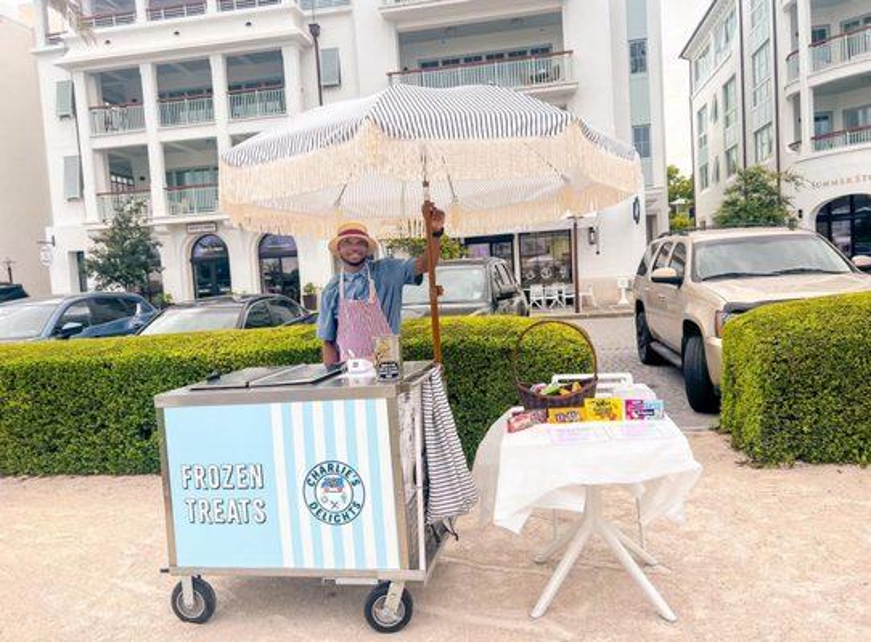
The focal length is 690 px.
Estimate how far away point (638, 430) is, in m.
3.143
